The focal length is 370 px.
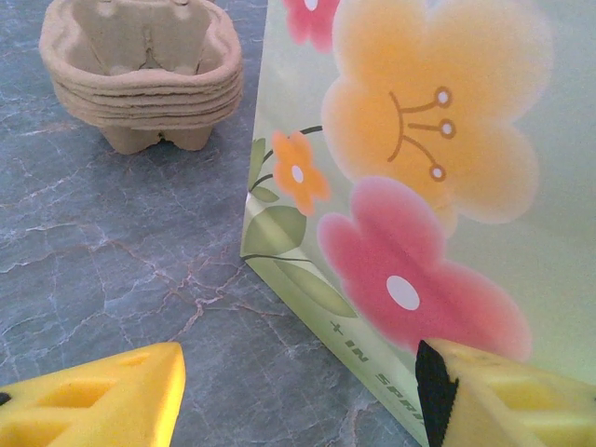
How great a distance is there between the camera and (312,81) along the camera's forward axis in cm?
10.0

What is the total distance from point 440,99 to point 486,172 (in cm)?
1.8

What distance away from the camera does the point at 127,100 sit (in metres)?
0.185

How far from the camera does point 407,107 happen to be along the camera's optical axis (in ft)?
0.269

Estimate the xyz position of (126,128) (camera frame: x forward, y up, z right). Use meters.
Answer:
(0.218, 0.058, -0.100)

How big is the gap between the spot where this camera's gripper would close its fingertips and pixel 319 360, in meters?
0.100

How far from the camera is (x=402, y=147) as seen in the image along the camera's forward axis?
0.289ft

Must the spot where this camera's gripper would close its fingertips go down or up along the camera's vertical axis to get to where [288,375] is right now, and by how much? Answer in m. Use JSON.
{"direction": "down", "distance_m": 0.040}

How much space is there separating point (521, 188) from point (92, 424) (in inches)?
3.44

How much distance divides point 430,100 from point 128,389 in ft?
0.272

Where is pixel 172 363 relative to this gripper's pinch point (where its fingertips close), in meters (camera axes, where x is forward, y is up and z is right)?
(-0.006, 0.001, -0.030)

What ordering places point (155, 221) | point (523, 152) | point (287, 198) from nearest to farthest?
1. point (523, 152)
2. point (287, 198)
3. point (155, 221)

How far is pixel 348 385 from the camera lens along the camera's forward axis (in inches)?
7.15

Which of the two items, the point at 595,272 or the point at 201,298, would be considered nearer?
the point at 595,272

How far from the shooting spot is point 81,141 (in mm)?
243

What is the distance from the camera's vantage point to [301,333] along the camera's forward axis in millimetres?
193

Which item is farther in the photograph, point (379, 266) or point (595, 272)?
point (379, 266)

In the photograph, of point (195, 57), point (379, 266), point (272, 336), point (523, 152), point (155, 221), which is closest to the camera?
point (523, 152)

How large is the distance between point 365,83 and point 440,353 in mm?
64

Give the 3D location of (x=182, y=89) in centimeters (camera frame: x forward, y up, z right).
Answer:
(19.0, 7.0, -5.8)

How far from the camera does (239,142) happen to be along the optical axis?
0.886 ft

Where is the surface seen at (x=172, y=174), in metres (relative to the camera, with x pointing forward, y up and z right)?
(0.240, 0.033, -0.079)

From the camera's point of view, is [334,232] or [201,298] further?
[201,298]

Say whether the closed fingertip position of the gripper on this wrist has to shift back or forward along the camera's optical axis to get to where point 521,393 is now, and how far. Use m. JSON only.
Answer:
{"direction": "back", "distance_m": 0.024}

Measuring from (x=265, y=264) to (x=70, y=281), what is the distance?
101 millimetres

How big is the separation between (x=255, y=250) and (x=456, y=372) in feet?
0.433

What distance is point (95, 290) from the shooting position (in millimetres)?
187
